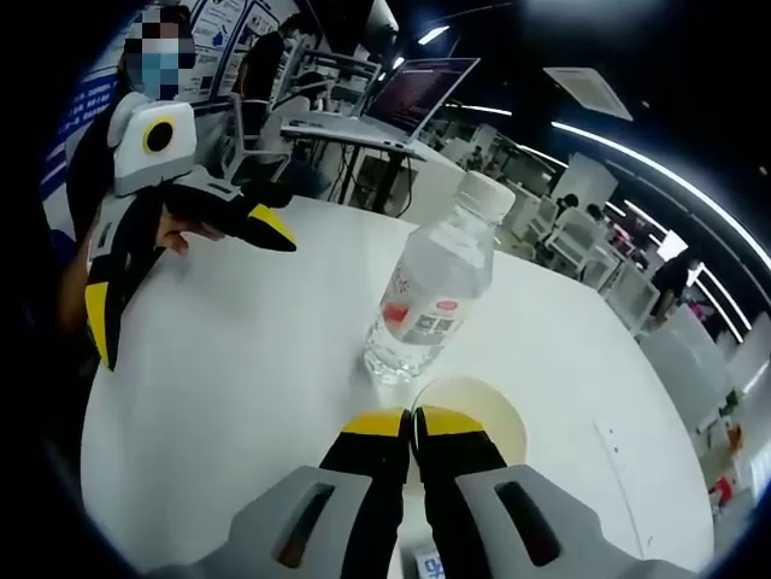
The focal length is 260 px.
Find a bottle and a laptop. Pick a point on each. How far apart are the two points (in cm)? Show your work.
Bottle: pixel (434, 296), depth ~ 14.7 cm
Laptop: pixel (422, 97), depth ~ 41.2 cm
Offset across the image ~ 40.2 cm
Depth offset = 41.2 - 14.7 = 26.5 cm
Distance = sqrt(offset across the image**2 + depth offset**2) = sqrt(40.2**2 + 26.5**2) = 48.1 cm
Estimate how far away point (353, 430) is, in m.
0.083
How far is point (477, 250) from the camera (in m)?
0.143
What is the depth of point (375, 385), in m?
0.208
